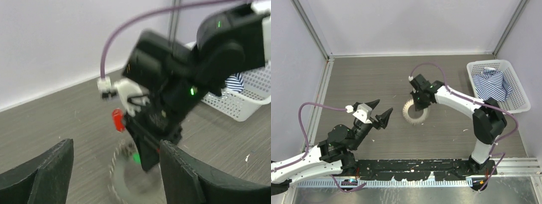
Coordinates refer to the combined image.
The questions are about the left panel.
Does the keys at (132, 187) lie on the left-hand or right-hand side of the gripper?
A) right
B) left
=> A) right
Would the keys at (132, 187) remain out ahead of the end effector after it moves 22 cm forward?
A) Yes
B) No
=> B) No
